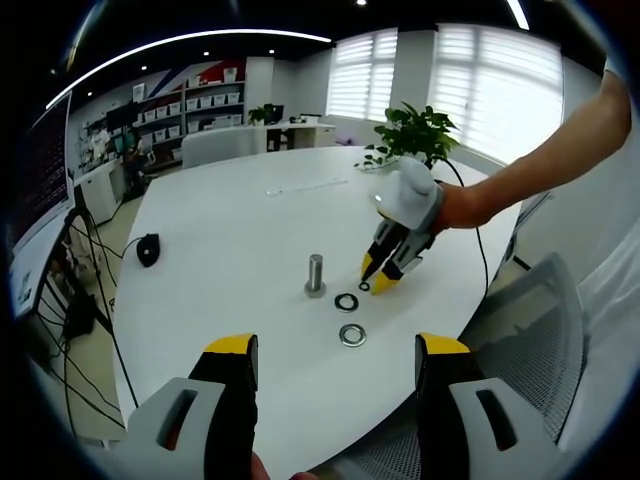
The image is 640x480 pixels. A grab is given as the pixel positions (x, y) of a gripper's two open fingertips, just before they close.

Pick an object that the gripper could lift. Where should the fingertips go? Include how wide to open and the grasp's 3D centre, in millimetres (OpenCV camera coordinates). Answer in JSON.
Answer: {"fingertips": [[300, 274], [329, 273]], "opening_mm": 41, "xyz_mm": [-22, 42, 303]}

